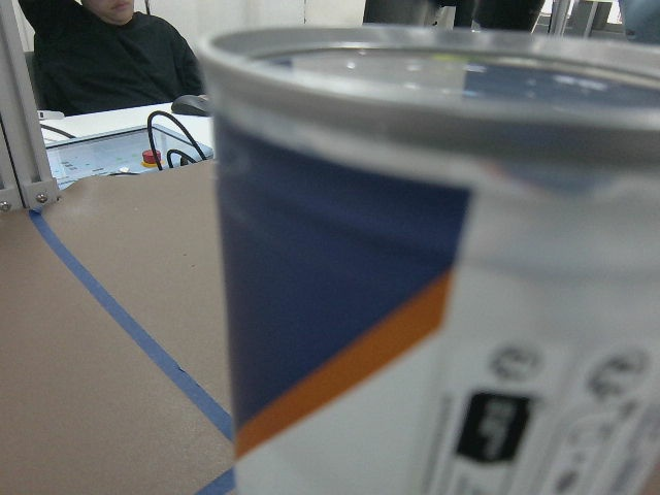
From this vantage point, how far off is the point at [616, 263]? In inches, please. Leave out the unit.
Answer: 3.4
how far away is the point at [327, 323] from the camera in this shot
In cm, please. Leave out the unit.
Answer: 9.5
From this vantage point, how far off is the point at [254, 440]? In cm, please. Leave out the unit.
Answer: 12.4
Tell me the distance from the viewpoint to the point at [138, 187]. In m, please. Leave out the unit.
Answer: 0.532
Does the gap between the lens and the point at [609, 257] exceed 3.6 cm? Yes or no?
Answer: yes
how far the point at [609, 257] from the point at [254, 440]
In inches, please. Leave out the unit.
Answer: 3.7
